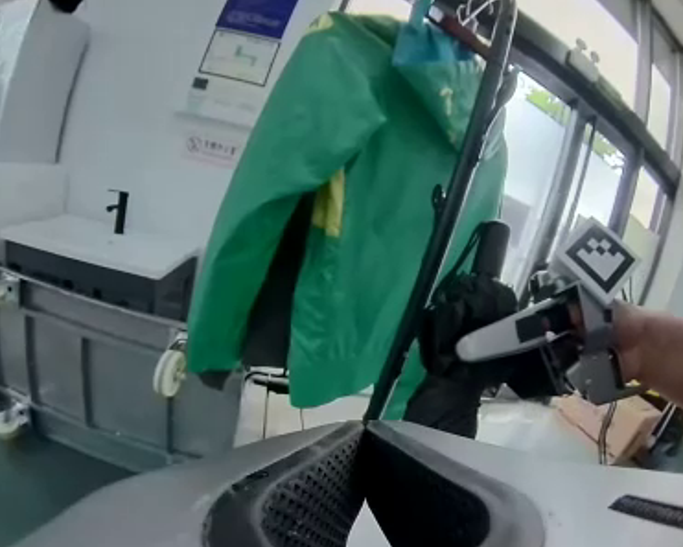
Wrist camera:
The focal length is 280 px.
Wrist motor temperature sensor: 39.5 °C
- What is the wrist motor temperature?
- 39.5 °C
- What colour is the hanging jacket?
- green
- What's the z-distance of the umbrella located at (453,315) from the camera? I need it in centimetres. Reply in plain English.
- Around 23.1 cm.
- What's the depth of the jacket located at (324,214) in this frame? I need it in centimetres. Reply in plain English.
- The camera is 37.9 cm from the jacket located at (324,214).
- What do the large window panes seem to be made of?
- clear glass
- Checking: how far is the umbrella located at (453,315) from the jacket located at (324,214)? I need it in centimetres. Reply in plain English.
- Around 22.5 cm.
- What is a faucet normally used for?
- It is used to turn a flow of water on and off.
